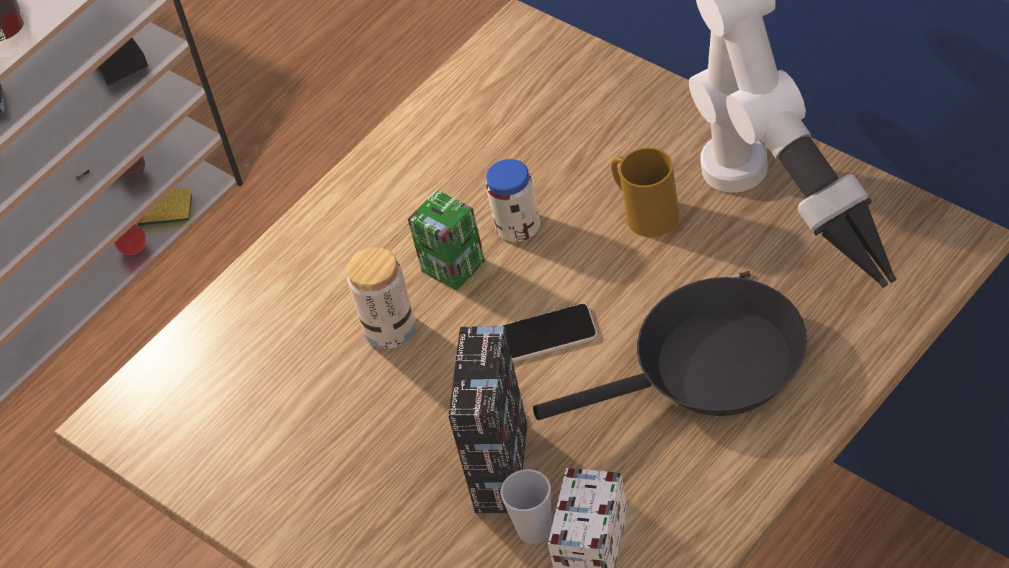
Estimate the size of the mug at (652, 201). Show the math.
True span ≈ 13.3 cm
Endpoints: (636, 150), (663, 234)
Span in the image = √((663 − 636)² + (234 − 150)²) = 88 px
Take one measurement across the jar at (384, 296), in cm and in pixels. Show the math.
True span ≈ 7.7 cm
Endpoints: (355, 305), (406, 290)
Span in the image = √((406 − 355)² + (305 − 290)²) = 53 px
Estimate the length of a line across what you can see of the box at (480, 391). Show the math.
True span ≈ 21.7 cm
Endpoints: (466, 326), (502, 483)
Span in the image = √((502 − 466)² + (483 − 326)²) = 161 px
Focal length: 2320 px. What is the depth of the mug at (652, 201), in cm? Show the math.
Distance = focal length × true span / span in the image = 2320 × 13.3 / 88 = 350.6 cm
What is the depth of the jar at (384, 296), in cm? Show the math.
Distance = focal length × true span / span in the image = 2320 × 7.7 / 53 = 337.1 cm
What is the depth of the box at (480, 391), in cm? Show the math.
Distance = focal length × true span / span in the image = 2320 × 21.7 / 161 = 312.7 cm
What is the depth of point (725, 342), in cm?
332.9
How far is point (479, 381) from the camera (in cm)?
306.5
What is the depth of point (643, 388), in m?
3.262
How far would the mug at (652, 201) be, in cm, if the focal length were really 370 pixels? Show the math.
Distance = focal length × true span / span in the image = 370 × 13.3 / 88 = 55.9 cm
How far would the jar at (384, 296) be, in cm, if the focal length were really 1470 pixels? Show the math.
Distance = focal length × true span / span in the image = 1470 × 7.7 / 53 = 213.6 cm
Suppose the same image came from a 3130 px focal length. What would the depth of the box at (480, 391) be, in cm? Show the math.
Distance = focal length × true span / span in the image = 3130 × 21.7 / 161 = 421.9 cm
